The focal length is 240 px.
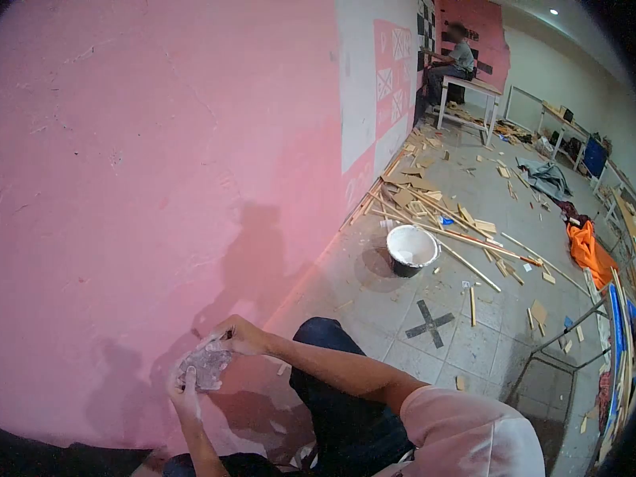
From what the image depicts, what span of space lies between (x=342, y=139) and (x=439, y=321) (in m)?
1.109

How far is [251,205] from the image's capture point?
80.7 cm

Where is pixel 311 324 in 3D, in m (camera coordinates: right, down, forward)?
(-0.014, 0.202, 0.551)

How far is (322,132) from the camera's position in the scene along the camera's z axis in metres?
1.005

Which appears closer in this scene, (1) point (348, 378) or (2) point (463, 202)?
(1) point (348, 378)

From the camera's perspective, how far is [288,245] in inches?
45.18

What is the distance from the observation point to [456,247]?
1.504 metres

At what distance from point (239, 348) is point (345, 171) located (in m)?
1.184

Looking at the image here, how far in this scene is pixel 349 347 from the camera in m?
0.508

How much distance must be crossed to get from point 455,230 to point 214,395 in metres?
1.879

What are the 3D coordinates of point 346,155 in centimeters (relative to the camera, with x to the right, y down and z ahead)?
(16.5, -46.8, 131.9)

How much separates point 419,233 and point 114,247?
146.7cm

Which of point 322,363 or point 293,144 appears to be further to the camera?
point 293,144

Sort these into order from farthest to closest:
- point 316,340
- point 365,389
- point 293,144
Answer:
1. point 293,144
2. point 316,340
3. point 365,389

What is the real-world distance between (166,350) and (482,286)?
1676mm

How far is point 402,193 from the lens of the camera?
1.870 m

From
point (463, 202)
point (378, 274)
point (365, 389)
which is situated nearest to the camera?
point (365, 389)

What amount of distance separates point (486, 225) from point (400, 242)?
92.3 cm

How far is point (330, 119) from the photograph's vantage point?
3.325 ft

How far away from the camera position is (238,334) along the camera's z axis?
43.3 cm

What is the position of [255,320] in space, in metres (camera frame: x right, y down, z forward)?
(-0.297, 0.396, 1.099)

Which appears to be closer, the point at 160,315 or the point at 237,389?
the point at 160,315

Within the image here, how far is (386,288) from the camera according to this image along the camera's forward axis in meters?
1.333
